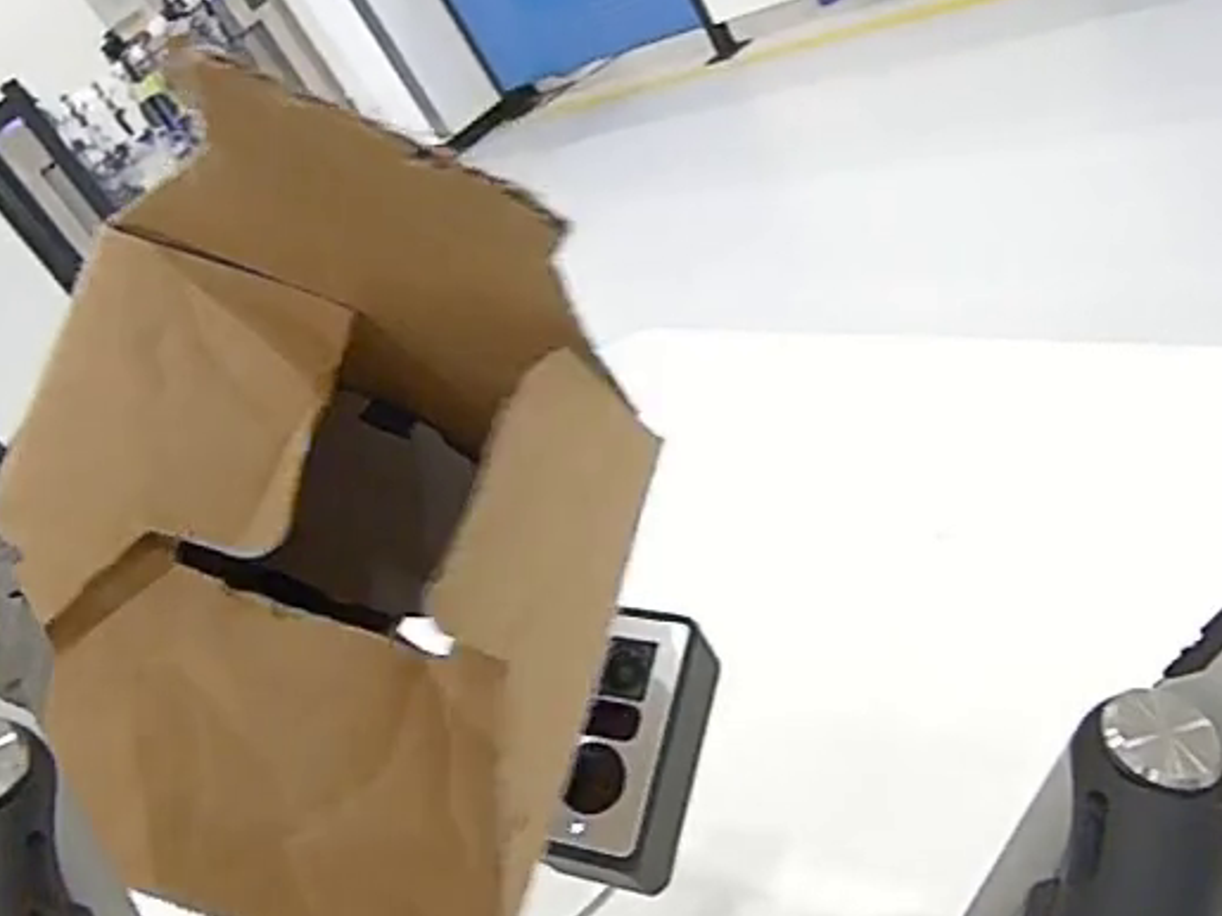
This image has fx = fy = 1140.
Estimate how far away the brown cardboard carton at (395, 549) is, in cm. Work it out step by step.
Physical span ≈ 8.1 cm
Opposite edges: (23, 425), (608, 620)
Apparent span = √((608 − 23)² + (620 − 425)²) = 617 px
Distance = focal length × physical span ÷ apparent span = 1140 × 8.1 ÷ 617 = 15.0 cm
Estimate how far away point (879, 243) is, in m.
2.302
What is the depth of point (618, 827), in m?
0.274
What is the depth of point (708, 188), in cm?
311.2
